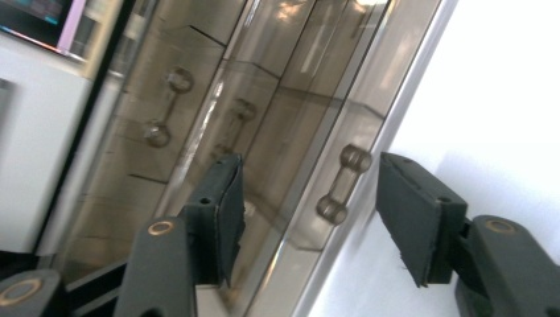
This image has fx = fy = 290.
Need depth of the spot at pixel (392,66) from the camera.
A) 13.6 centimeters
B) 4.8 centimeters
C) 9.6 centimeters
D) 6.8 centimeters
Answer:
A
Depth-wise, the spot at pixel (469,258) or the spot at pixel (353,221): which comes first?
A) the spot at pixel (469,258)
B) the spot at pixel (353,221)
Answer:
A
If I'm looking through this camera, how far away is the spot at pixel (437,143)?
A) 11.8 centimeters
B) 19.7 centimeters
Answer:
A
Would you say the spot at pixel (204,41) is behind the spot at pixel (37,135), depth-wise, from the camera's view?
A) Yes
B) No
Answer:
B
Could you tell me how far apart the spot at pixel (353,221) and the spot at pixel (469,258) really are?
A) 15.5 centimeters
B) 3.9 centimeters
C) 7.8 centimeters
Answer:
C
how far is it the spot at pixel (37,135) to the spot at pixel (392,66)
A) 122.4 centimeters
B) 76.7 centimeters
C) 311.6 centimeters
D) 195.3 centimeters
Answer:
A
